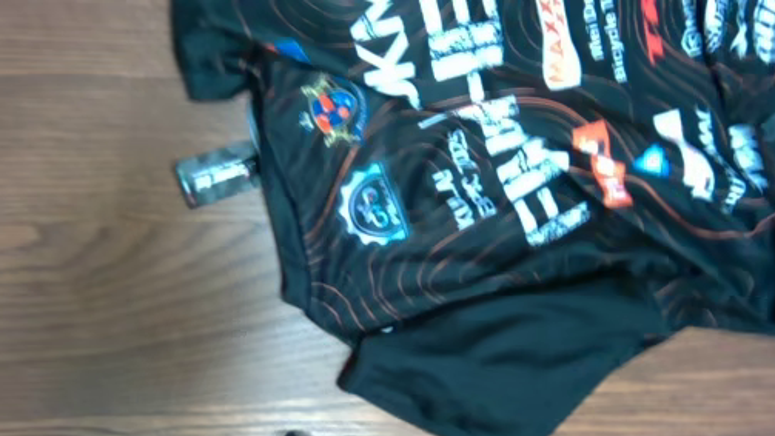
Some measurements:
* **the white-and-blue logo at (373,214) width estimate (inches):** 1.5
